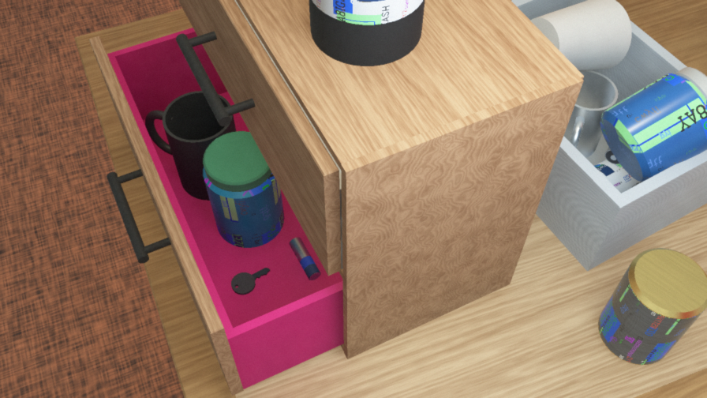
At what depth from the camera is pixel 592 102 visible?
34.47 inches

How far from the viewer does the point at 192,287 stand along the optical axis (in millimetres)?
610

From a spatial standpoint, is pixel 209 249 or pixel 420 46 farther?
pixel 209 249

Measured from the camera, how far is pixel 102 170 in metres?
1.817

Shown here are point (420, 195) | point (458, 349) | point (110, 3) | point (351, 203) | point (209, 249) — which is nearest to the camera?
point (351, 203)

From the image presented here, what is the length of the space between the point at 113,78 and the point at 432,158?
403 millimetres

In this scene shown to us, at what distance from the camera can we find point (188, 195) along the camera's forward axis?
835mm

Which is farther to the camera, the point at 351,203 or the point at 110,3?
the point at 110,3

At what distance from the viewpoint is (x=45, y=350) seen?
5.019ft

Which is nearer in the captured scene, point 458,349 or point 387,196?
point 387,196

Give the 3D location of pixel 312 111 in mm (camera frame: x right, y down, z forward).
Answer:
(-29, -62, 515)

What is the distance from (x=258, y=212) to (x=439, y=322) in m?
0.221

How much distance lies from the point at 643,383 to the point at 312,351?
1.084 ft

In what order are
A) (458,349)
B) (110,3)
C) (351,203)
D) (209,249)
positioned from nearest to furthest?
(351,203) < (458,349) < (209,249) < (110,3)

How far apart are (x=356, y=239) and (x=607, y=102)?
0.446m

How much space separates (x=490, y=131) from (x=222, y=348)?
0.950ft

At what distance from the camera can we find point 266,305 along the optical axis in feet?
2.466

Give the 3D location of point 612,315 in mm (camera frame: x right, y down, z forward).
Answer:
(254, 114, 704)

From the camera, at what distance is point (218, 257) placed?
0.786 metres

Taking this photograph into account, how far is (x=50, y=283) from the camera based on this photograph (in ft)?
5.334

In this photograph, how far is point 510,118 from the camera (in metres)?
0.525

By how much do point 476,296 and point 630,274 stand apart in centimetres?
16.3

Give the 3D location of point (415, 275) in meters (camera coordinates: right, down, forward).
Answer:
(0.056, 0.069, 0.652)
